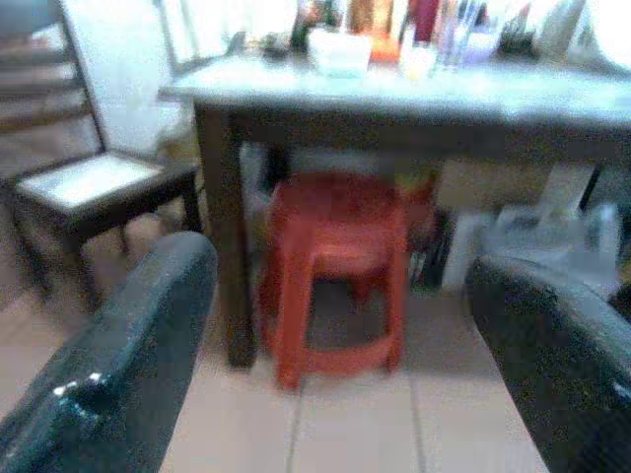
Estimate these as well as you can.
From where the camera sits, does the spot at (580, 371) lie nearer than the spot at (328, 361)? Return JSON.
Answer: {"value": true}
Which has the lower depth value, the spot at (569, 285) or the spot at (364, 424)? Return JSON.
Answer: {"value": "spot at (569, 285)"}
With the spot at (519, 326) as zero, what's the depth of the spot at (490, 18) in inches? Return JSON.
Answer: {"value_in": 38.6}
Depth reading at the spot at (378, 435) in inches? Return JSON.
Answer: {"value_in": 35.4}
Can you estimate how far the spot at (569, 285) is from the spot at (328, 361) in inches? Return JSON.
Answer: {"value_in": 34.1}
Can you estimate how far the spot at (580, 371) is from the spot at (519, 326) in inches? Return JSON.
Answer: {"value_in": 0.7}
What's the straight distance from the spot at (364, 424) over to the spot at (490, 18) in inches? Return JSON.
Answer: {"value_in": 42.3}
